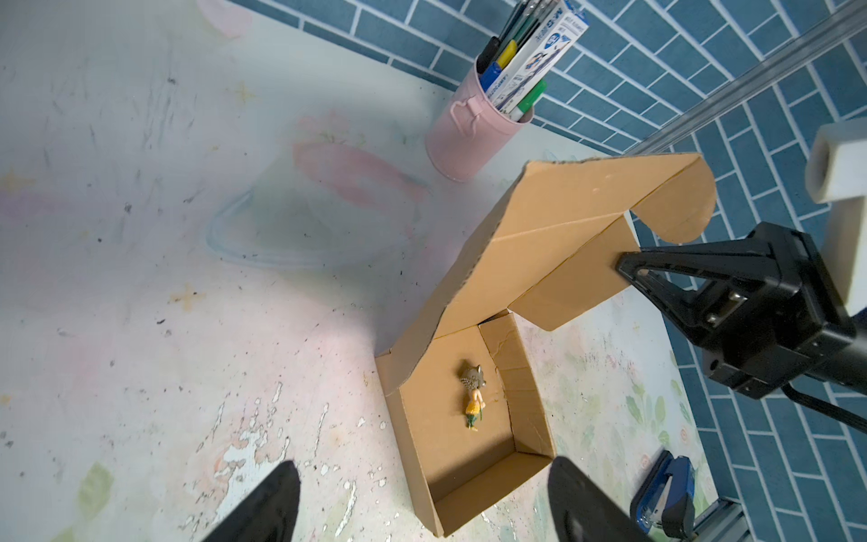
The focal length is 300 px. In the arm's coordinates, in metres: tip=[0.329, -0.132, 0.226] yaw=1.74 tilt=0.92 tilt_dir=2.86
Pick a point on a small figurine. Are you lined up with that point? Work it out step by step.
Small figurine: at (473, 394)
Going straight down, the gripper lands at: (296, 433)
Offset right in the image ~ 0.186 m
Offset up in the image ~ 0.032 m
Image right, in the arm's axes = (cos(yaw), sin(yaw)) = (cos(1.74), sin(1.74)) = (-0.168, 0.986)
Image up, in the arm's axes = (-sin(yaw), cos(yaw)) = (-0.986, -0.168)
Move = offset right * image right + offset up * image up = 0.186 * (-0.168, 0.986) + 0.032 * (-0.986, -0.168) = (-0.063, 0.178) m
Target = tip + move = (0.329, -0.132) + (-0.063, 0.178) = (0.266, 0.046) m
Distance to move = sqrt((-0.063)**2 + 0.178**2) = 0.189 m
Lined up (within 0.02 m)? 0.189 >= 0.02, so no
